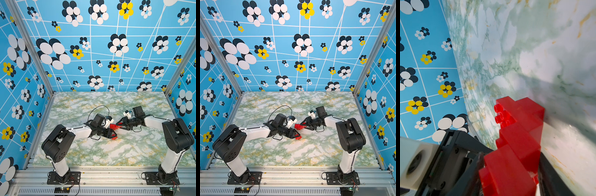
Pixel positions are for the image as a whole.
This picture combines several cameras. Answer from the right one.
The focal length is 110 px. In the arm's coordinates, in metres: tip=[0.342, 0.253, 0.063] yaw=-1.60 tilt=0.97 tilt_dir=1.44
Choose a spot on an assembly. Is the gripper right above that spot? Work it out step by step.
Assembly: pixel (517, 139)
Where the gripper would land: (547, 133)
Error right in the image ≈ 0.008 m (measured parallel to the ground, though from here the point appears left of the landing spot)
Error up in the image ≈ 0.024 m (measured parallel to the ground, though from here the point appears below the landing spot)
Image right, in the arm's axes = (cos(yaw), sin(yaw)) = (cos(-1.60), sin(-1.60)) = (-0.029, -1.000)
Image up, in the arm's axes = (-sin(yaw), cos(yaw)) = (1.000, -0.029)
Move = error right · image right + error up · image up = 0.008 · (-0.029, -1.000) + 0.024 · (1.000, -0.029) = (0.024, -0.009) m
New position = tip + move = (0.342, 0.253) + (0.024, -0.009) = (0.366, 0.244) m
Distance to move = √(0.024² + (-0.009)²) = 0.026 m
Lined up (within 0.02 m)? 0.026 ≥ 0.02, so no
